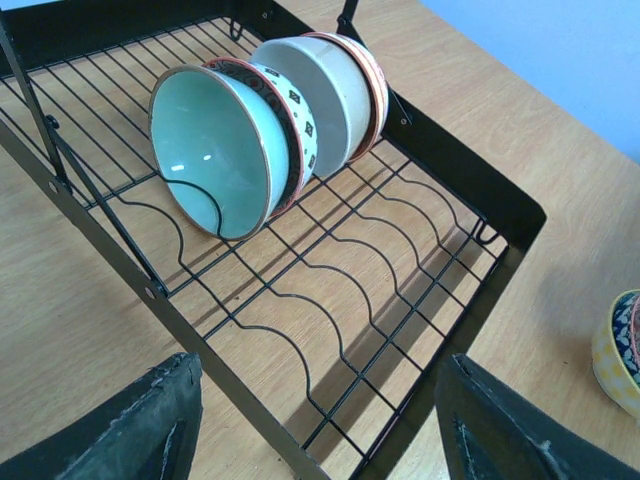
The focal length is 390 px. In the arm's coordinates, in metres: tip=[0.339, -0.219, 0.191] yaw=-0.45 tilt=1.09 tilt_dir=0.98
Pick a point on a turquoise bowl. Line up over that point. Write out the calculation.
Turquoise bowl: at (218, 142)
Where the gripper would land: (241, 457)
Offset right in the image ≈ -0.051 m
Offset up in the image ≈ 0.209 m
Image right, in the arm's axes = (cos(yaw), sin(yaw)) = (cos(-0.45), sin(-0.45)) = (0.900, -0.435)
Image up, in the arm's axes = (-sin(yaw), cos(yaw)) = (0.435, 0.900)
Move = offset right * image right + offset up * image up = -0.051 * (0.900, -0.435) + 0.209 * (0.435, 0.900) = (0.045, 0.210) m
Target = tip + move = (0.339, -0.219) + (0.045, 0.210) = (0.384, -0.009) m
Distance to move = sqrt(0.045^2 + 0.210^2) = 0.215 m
Lined up before moving (within 0.02 m)? 0.215 >= 0.02, so no
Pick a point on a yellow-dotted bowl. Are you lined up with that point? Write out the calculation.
Yellow-dotted bowl: at (614, 377)
Where the gripper would land: (241, 457)
Offset right in the image ≈ 0.275 m
Offset up in the image ≈ 0.064 m
Image right, in the arm's axes = (cos(yaw), sin(yaw)) = (cos(-0.45), sin(-0.45)) = (0.900, -0.435)
Image up, in the arm's axes = (-sin(yaw), cos(yaw)) = (0.435, 0.900)
Move = offset right * image right + offset up * image up = 0.275 * (0.900, -0.435) + 0.064 * (0.435, 0.900) = (0.275, -0.062) m
Target = tip + move = (0.339, -0.219) + (0.275, -0.062) = (0.614, -0.281) m
Distance to move = sqrt(0.275^2 + (-0.062)^2) = 0.282 m
Lined up (within 0.02 m)? 0.282 >= 0.02, so no
